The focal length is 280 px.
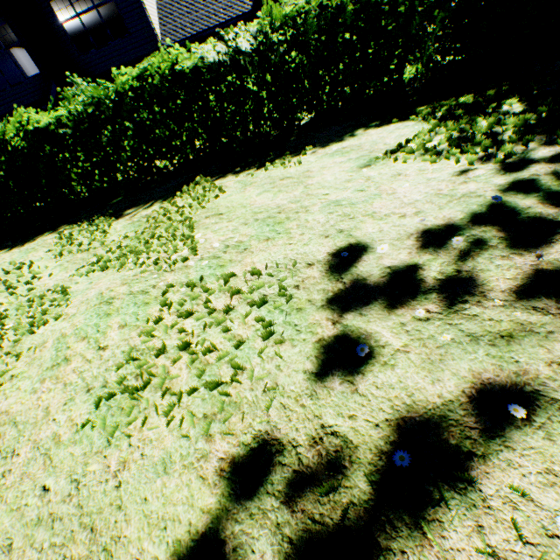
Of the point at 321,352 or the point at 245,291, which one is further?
the point at 245,291

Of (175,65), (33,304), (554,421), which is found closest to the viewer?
(554,421)

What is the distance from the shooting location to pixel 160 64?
243 inches

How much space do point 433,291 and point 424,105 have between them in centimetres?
510

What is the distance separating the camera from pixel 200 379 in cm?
209

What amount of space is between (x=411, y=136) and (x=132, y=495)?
528 centimetres

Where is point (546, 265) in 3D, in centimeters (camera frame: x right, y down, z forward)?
(171, -9, 179)

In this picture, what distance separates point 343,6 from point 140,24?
1245cm

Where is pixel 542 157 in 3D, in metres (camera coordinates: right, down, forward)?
(2.61, -1.23, 2.79)

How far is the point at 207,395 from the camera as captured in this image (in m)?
1.97

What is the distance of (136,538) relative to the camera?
1.45 meters

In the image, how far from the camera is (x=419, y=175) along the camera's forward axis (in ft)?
10.7

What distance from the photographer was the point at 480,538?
1032 mm

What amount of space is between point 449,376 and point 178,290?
2.59m

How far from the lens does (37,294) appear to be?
176 inches

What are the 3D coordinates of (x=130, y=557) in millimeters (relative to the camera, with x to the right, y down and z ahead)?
(-741, 1380, 1391)

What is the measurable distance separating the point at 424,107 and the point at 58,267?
7.32 m

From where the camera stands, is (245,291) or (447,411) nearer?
(447,411)

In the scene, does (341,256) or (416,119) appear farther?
(416,119)

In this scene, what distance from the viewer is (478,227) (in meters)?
2.27

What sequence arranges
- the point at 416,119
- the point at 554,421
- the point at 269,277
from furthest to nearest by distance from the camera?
the point at 416,119
the point at 269,277
the point at 554,421

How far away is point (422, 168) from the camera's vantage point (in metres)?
3.39

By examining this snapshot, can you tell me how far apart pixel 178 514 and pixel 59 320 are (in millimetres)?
3023
